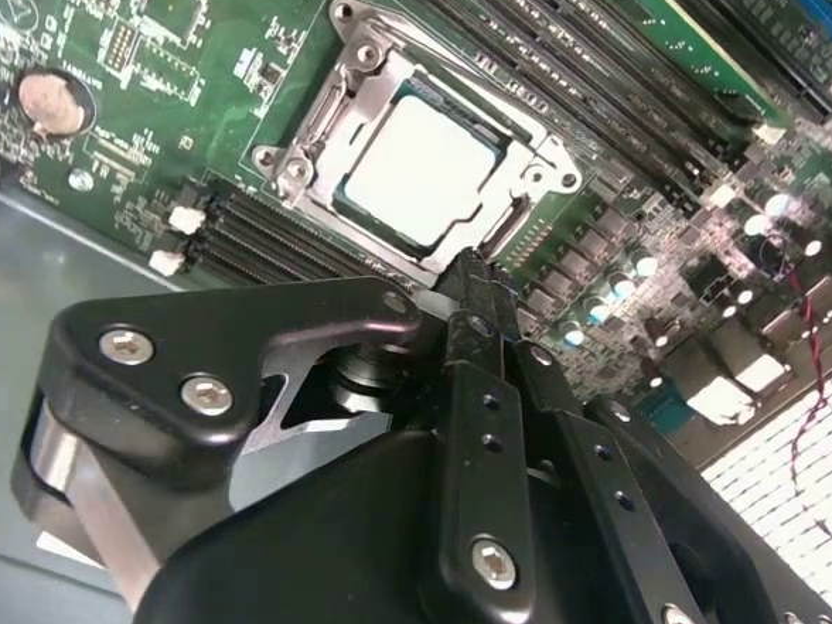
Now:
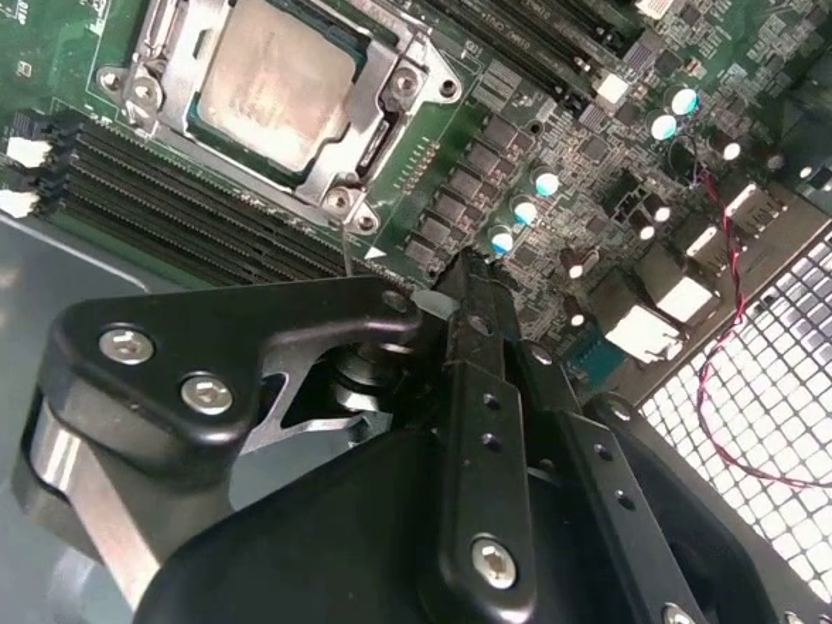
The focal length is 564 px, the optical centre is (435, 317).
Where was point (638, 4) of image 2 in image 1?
[755, 130]
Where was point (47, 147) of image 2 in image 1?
[203, 215]
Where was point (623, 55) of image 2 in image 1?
[731, 167]
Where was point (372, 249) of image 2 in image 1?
hidden
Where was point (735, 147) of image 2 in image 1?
[816, 245]
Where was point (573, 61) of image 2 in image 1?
[684, 165]
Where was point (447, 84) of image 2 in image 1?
[569, 176]
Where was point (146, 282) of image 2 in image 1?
hidden
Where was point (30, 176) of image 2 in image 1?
[185, 240]
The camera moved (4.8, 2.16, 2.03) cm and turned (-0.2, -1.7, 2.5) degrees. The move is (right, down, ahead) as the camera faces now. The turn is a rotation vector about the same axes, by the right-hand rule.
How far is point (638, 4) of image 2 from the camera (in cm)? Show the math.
Same point in image 1: (755, 130)
Lens distortion: small
Corrected for the turn = (755, 130) rotated by (0.2, 1.7, -2.5) degrees = (769, 110)
Parallax in x = 769 - 638 = 131 px
Pixels from centre = 769 - 435 = 334 px
Depth = (focal length * move right - pixels from centre * move ahead) / parallax = (564 * 4.8 - 334 * 2.03) / 131 = (2707.2 - 678.02) / 131 = 2029.18 / 131 = 15.5 cm
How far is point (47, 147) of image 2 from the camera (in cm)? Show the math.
Same point in image 1: (203, 215)
Lens distortion: small
Corrected for the turn = (203, 215) rotated by (0.2, 1.7, -2.5) degrees = (218, 224)
Parallax in x = 218 - 47 = 171 px
Pixels from centre = 218 - 435 = -217 px
Depth = (focal length * move right - pixels from centre * move ahead) / parallax = (564 * 4.8 - (-217) * 2.03) / 171 = (2707.2 - (-440.51)) / 171 = 3147.71 / 171 = 18.4 cm
